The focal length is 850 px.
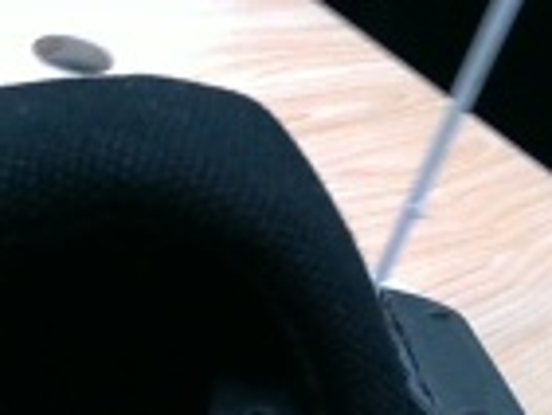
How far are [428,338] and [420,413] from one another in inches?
0.64

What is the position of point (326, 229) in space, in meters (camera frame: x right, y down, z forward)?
(0.005, 0.002, 0.080)

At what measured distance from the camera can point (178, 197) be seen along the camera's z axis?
7.5 cm

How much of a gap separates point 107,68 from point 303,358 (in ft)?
1.54

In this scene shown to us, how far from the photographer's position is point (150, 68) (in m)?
0.54

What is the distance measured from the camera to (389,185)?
0.51m

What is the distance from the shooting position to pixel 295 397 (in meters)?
0.08

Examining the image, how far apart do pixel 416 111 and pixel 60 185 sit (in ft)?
1.78

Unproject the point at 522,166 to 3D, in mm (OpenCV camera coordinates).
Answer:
(164, -26, 579)

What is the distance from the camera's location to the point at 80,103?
7.7 centimetres

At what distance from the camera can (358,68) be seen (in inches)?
24.90

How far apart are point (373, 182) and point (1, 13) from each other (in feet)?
0.84

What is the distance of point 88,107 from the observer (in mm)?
77

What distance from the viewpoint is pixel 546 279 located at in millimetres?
473

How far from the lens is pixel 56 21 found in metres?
0.56

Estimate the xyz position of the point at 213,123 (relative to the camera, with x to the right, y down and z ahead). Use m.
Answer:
(-0.006, -0.008, 0.079)
